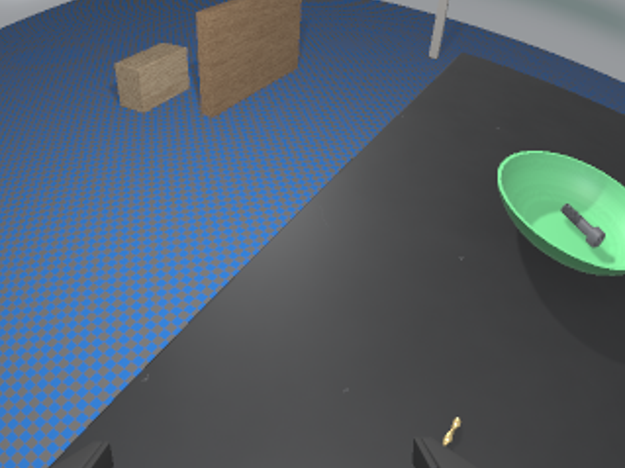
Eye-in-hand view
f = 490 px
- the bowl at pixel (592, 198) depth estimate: 0.384 meters
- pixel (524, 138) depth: 0.478 meters
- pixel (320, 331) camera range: 0.274 meters
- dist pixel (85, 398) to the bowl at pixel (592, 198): 1.276 meters
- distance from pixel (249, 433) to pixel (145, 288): 1.381 meters
